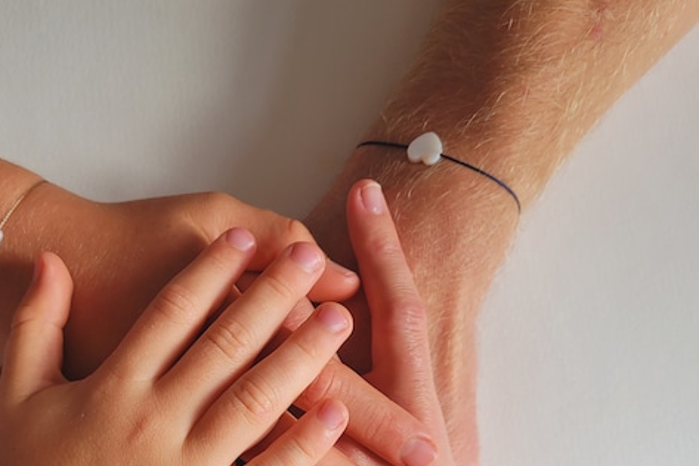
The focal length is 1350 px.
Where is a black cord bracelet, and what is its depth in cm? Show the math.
Position in the image: (433, 154)
Opposite edges: (367, 139), (519, 198)
Apparent size = sqrt((519 - 367)^2 + (198 - 139)^2) = 163 px
Real size ≈ 5.7 cm
Distance = focal length * real size / apparent size = 1350 * 5.7 / 163 = 47.2 cm
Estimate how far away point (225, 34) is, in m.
0.504
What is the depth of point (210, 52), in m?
0.503
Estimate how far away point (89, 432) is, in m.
0.400
